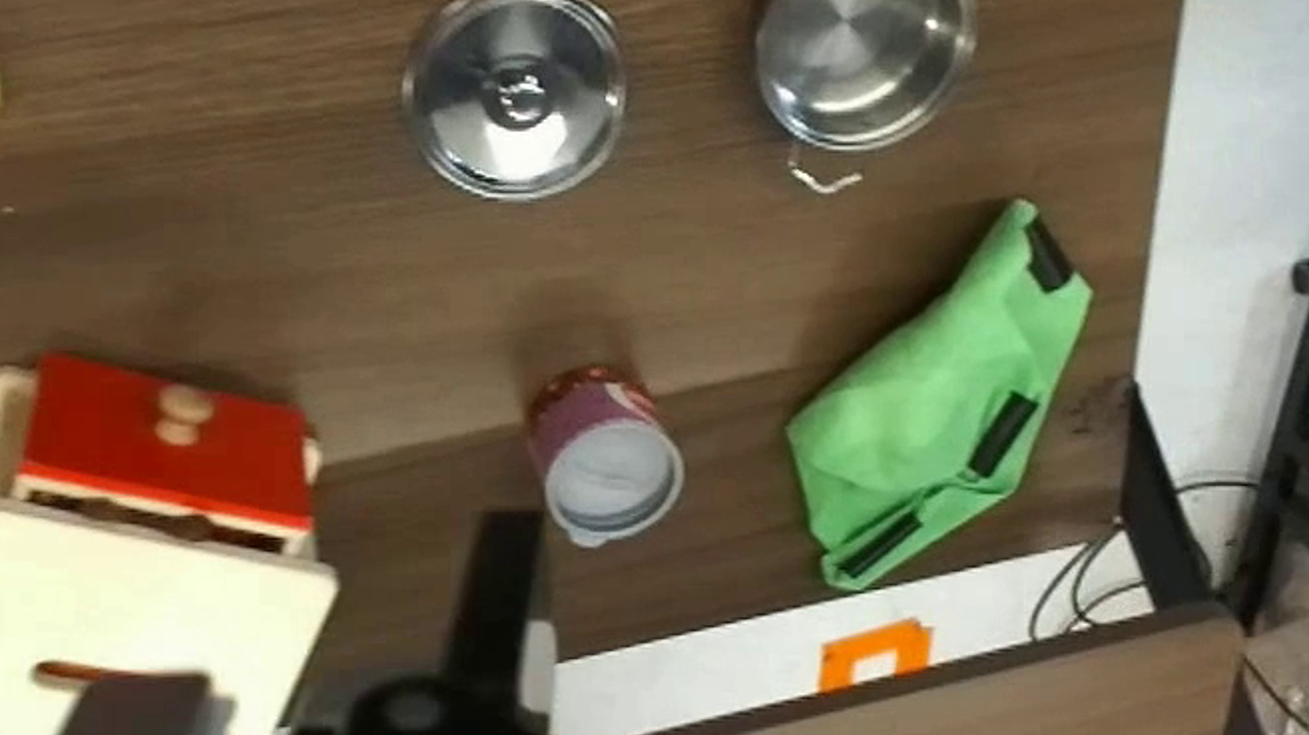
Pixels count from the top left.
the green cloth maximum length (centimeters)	20.4
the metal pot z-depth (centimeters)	66.4
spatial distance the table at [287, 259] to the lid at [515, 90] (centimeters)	13.0
